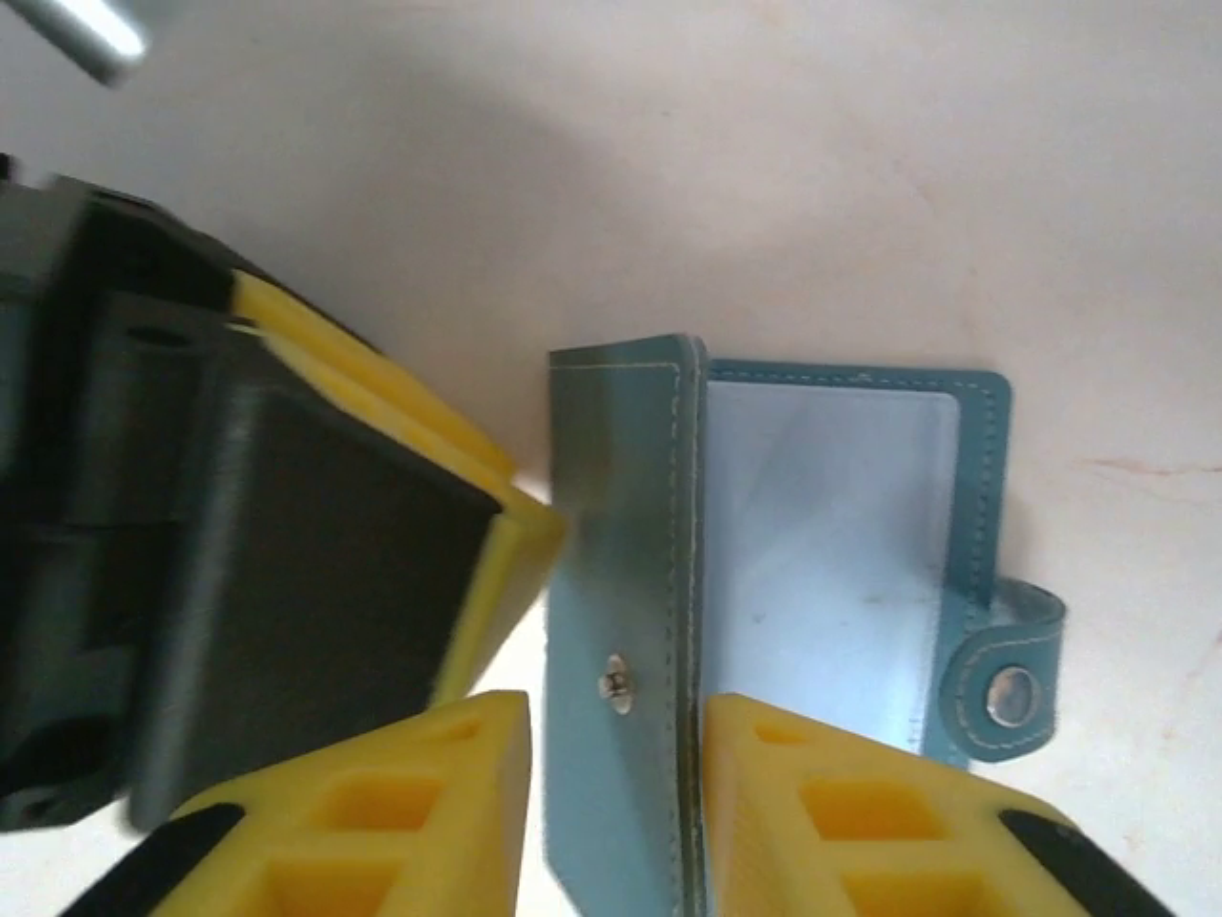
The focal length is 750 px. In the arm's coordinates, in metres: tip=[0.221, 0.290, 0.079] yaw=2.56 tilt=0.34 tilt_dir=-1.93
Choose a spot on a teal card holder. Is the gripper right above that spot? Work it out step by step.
Teal card holder: pixel (783, 526)
Where the gripper would land: (624, 685)
Error right in the image: about 0.030 m
Error up in the image: about 0.011 m
Image right, in the arm's axes = (cos(yaw), sin(yaw)) = (cos(2.56), sin(2.56)) = (-0.836, 0.549)
Image up, in the arm's axes = (-sin(yaw), cos(yaw)) = (-0.549, -0.836)
Move = error right * image right + error up * image up = 0.030 * (-0.836, 0.549) + 0.011 * (-0.549, -0.836) = (-0.031, 0.007) m
Goal = tip + move = (0.221, 0.290) + (-0.031, 0.007) = (0.190, 0.297) m
Length of the move = sqrt((-0.031)^2 + 0.007^2) = 0.032 m
Lined up (within 0.02 m)? 0.032 >= 0.02, so no
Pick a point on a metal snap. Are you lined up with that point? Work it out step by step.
Metal snap: pixel (1012, 702)
Where the gripper would land: (624, 685)
Error right in the image: about 0.067 m
Error up in the image: about -0.015 m
Image right, in the arm's axes = (cos(yaw), sin(yaw)) = (cos(2.56), sin(2.56)) = (-0.836, 0.549)
Image up, in the arm's axes = (-sin(yaw), cos(yaw)) = (-0.549, -0.836)
Move = error right * image right + error up * image up = 0.067 * (-0.836, 0.549) + (-0.015) * (-0.549, -0.836) = (-0.048, 0.049) m
Goal = tip + move = (0.221, 0.290) + (-0.048, 0.049) = (0.173, 0.339) m
Length of the move = sqrt((-0.048)^2 + 0.049^2) = 0.069 m
Lined up (within 0.02 m)? 0.069 >= 0.02, so no
